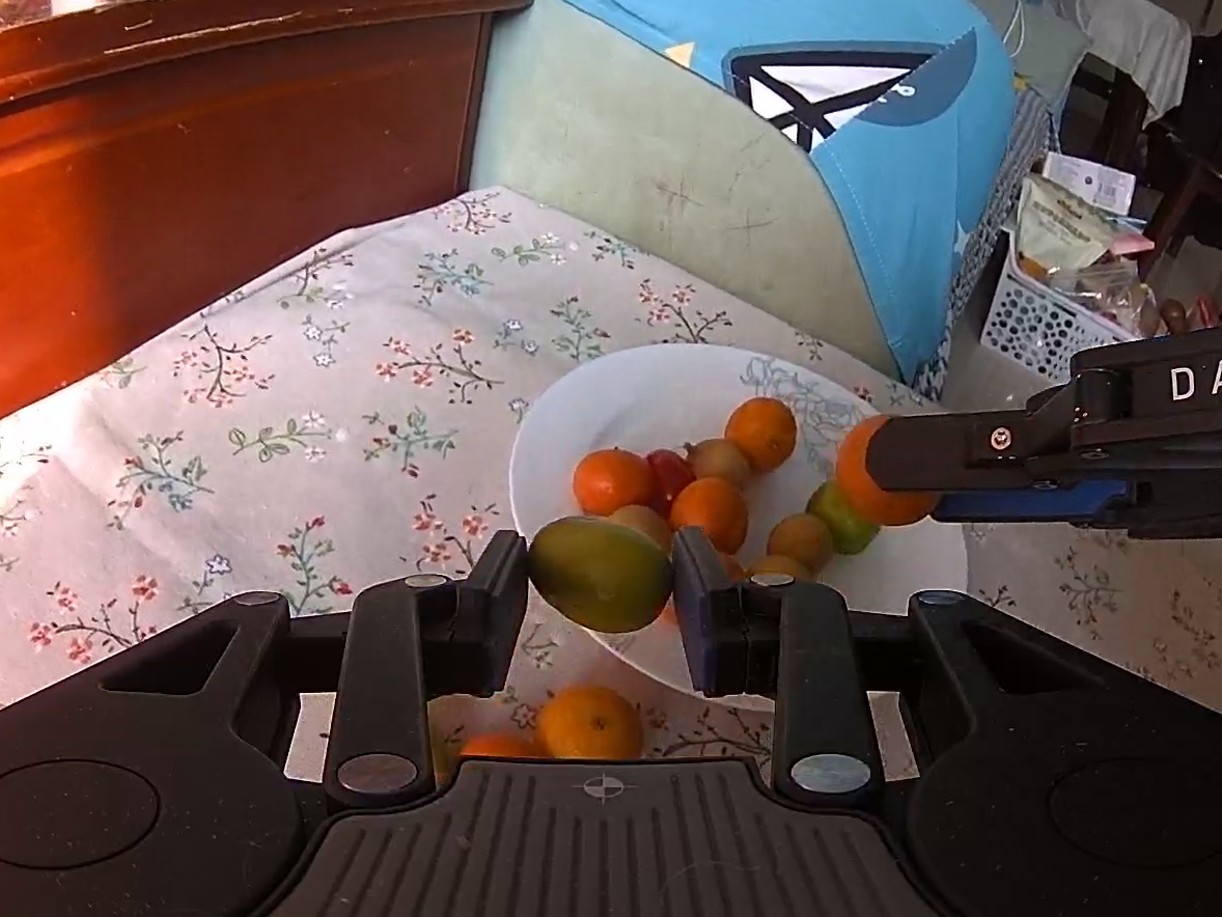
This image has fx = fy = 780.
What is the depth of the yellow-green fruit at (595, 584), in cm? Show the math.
True span ≈ 2.1 cm
Opposite edges: (586, 627), (610, 523)
Span in the image = sqrt((610 - 586)^2 + (627 - 523)^2) = 107 px
Distance from the camera = focal length * true span / span in the image = 780 * 2.1 / 107 = 15.3 cm
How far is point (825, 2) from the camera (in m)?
0.365
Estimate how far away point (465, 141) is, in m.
0.506
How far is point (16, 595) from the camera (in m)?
0.212
